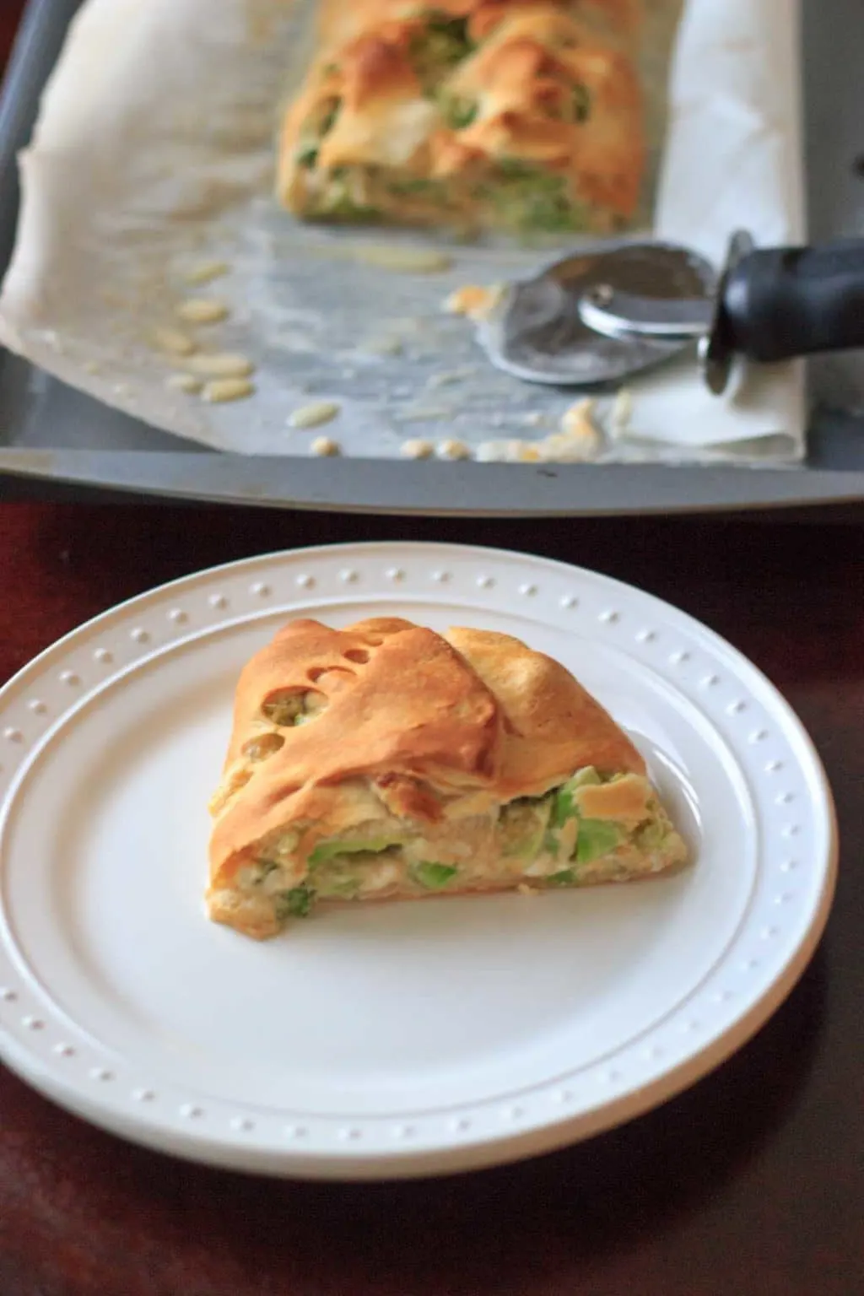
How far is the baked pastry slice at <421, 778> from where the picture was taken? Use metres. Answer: About 0.501 metres
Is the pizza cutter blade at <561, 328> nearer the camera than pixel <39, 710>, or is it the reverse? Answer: Pixel <39, 710>
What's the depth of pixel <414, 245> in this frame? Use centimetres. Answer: About 80.0 centimetres
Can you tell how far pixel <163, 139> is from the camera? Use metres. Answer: About 0.829 metres
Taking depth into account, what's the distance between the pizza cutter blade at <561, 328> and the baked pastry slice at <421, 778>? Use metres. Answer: About 0.265 metres
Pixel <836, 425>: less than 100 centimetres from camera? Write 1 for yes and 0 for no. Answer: 1
